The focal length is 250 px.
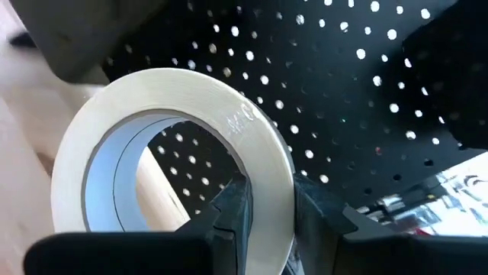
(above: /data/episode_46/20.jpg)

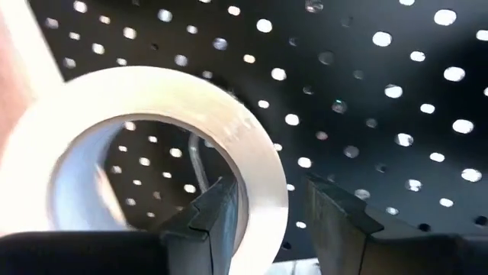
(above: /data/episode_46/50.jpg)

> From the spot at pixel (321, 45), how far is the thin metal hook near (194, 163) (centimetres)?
~9.8 cm
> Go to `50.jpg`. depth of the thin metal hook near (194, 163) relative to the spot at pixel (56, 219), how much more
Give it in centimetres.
~5.9 cm
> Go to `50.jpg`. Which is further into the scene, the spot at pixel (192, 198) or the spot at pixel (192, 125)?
the spot at pixel (192, 198)
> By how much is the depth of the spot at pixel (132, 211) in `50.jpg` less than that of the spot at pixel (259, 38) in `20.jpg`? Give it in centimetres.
4.3 cm
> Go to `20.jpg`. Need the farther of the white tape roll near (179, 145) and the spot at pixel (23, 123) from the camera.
the white tape roll near (179, 145)
